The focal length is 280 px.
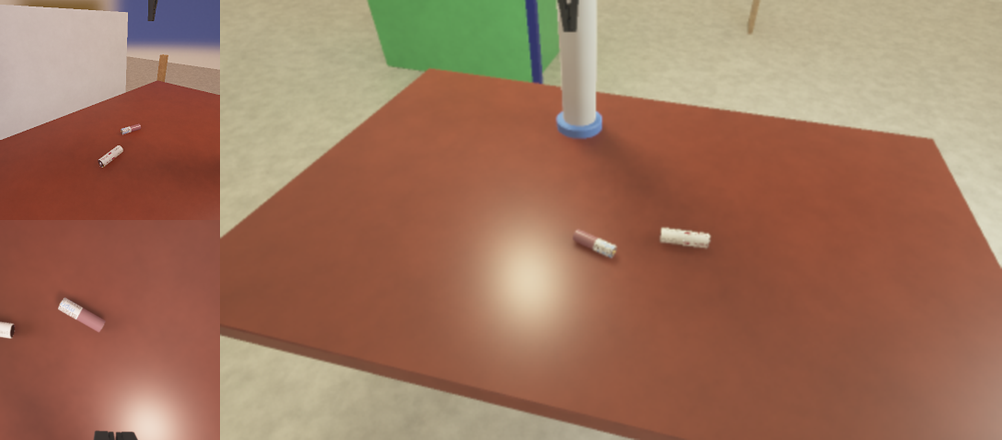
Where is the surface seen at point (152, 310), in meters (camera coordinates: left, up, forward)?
(-0.058, 0.026, 0.397)

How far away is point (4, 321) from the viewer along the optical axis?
1.281 ft

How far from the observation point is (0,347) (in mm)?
395

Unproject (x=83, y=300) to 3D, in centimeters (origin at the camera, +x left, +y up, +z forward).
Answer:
(3.7, 4.1, 39.2)

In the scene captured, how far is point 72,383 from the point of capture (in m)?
0.406

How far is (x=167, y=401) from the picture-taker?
0.415 meters

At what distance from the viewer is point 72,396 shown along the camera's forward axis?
40.9 cm

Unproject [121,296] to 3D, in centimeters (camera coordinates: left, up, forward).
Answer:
(-1.5, 4.5, 39.3)

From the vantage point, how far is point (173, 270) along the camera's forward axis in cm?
39.2

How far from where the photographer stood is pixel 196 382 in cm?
41.3

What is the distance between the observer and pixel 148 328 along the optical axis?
1.313ft

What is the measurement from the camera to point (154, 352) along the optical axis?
0.405 m
